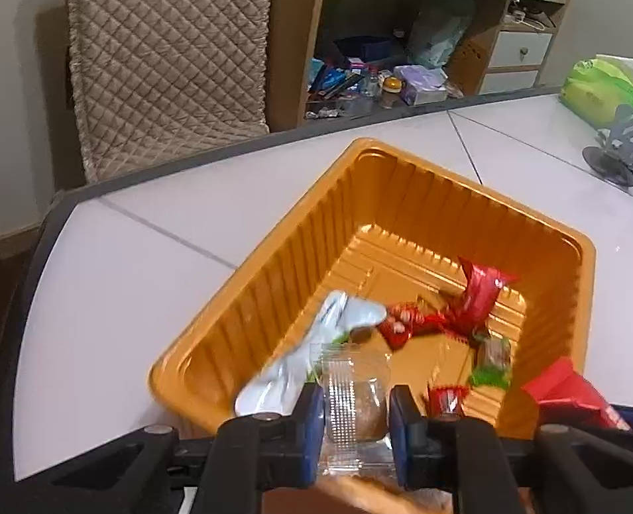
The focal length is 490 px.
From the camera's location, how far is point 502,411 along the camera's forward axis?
1.019 ft

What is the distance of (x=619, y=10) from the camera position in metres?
1.104

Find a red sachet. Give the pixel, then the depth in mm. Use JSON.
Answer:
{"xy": [478, 293], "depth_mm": 338}

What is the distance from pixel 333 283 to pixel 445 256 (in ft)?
0.345

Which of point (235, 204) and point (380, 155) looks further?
point (235, 204)

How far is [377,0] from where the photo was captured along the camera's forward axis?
137.0cm

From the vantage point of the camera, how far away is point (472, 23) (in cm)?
122.3

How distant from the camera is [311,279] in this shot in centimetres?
35.7

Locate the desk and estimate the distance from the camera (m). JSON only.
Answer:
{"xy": [548, 156], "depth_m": 0.580}

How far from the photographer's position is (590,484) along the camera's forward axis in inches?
2.54

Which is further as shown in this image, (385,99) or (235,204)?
(385,99)

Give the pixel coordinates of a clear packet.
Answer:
(353, 399)

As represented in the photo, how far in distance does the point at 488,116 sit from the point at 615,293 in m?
0.313

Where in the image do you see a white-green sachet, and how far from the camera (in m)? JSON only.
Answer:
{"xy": [305, 343], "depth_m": 0.313}

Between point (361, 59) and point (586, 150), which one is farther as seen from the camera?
point (361, 59)

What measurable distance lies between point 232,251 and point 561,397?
28.6 centimetres

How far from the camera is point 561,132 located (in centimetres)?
64.1

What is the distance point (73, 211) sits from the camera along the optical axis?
40.2 centimetres

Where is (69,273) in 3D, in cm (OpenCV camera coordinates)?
(-19.4, 1.1, 35.5)

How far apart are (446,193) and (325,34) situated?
1102 mm

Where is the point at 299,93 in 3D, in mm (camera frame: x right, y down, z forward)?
(-39, -349, 1016)
